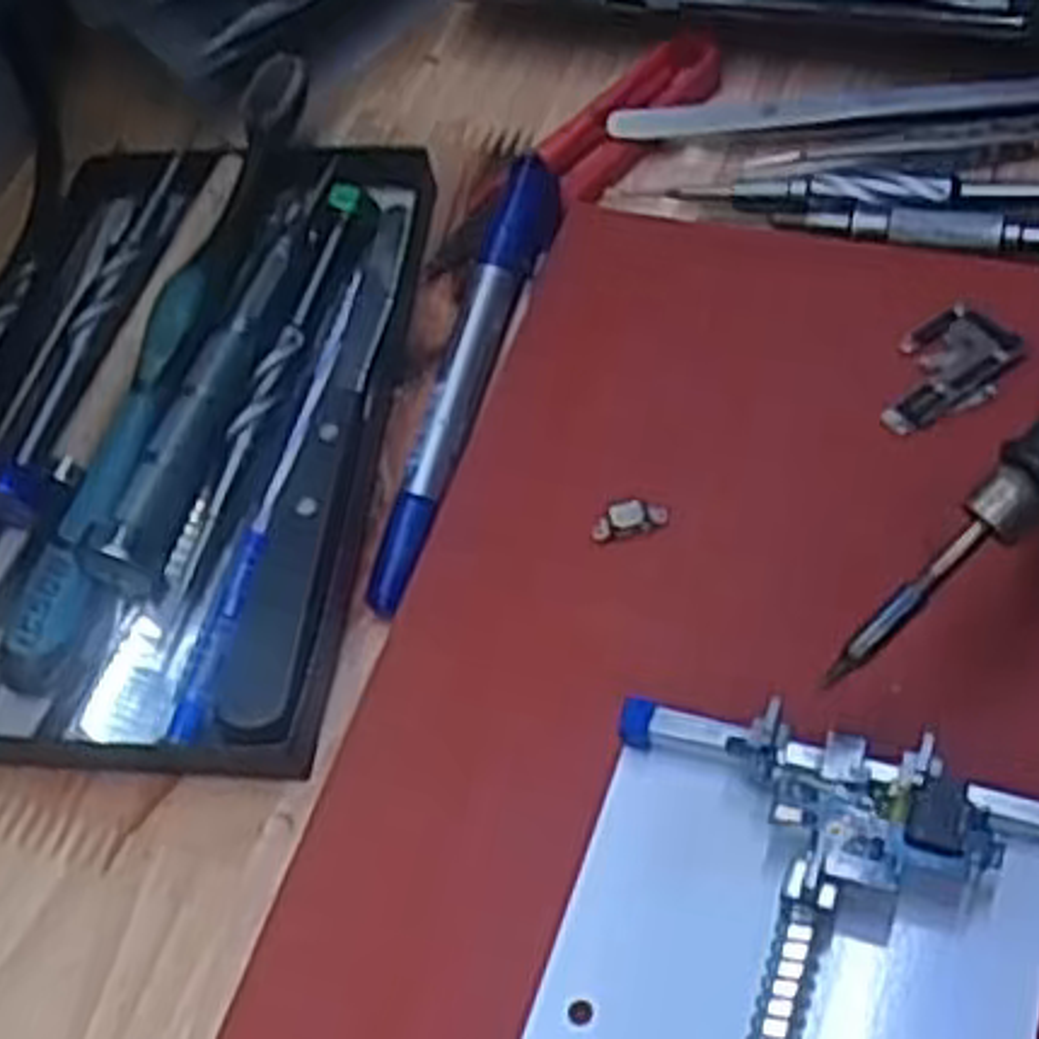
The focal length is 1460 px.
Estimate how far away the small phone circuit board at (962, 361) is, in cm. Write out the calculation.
Edge pixels: (880, 424), (1021, 336)
True size across the line of sight ≈ 3.6 cm
Size in the image = sqrt((1021 - 880)^2 + (424 - 336)^2) = 166 px
Depth = focal length * true size / size in the image = 1460 * 3.6 / 166 = 31.7 cm
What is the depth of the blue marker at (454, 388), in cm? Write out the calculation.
Edge pixels: (546, 162), (365, 598)
True size across the line of sight ≈ 10.8 cm
Size in the image = sqrt((546 - 365)^2 + (598 - 162)^2) = 472 px
Depth = focal length * true size / size in the image = 1460 * 10.8 / 472 = 33.4 cm
